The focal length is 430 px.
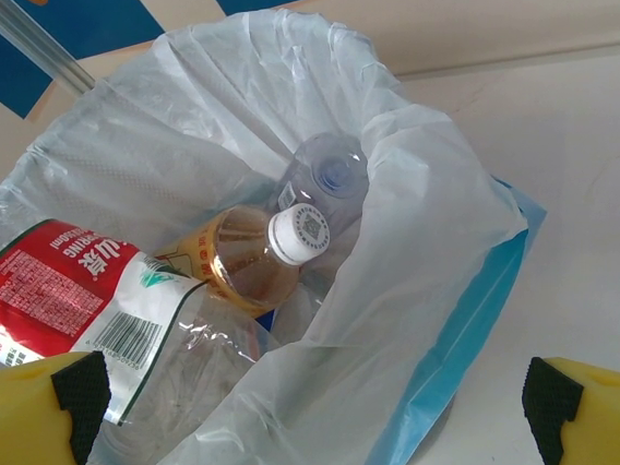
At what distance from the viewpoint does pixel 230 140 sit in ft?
1.036

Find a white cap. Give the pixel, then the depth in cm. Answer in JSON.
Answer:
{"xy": [299, 234], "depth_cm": 22.4}

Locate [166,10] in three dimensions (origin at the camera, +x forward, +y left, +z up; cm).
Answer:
(61.5, 21.0, 32.5)

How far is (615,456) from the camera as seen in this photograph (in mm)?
70

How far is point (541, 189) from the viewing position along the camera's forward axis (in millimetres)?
409

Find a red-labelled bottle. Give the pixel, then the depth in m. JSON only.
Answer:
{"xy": [63, 296], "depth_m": 0.209}

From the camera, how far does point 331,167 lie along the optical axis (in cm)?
26.3

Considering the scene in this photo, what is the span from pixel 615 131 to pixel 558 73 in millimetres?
101

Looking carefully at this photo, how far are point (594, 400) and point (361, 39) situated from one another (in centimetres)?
15.9

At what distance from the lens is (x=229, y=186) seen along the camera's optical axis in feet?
1.149

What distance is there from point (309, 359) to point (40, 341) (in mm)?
149

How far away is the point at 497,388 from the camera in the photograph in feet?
1.128

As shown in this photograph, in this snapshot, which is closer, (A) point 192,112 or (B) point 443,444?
(A) point 192,112

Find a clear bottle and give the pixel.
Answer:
(323,176)

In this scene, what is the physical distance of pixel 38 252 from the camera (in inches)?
8.52

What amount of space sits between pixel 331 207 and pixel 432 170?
5.28 inches

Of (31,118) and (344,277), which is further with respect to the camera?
(31,118)

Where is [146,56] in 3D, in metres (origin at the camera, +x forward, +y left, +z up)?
(0.278, 0.108, 0.116)

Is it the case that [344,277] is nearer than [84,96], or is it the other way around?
[344,277]

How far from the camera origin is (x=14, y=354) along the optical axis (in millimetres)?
204
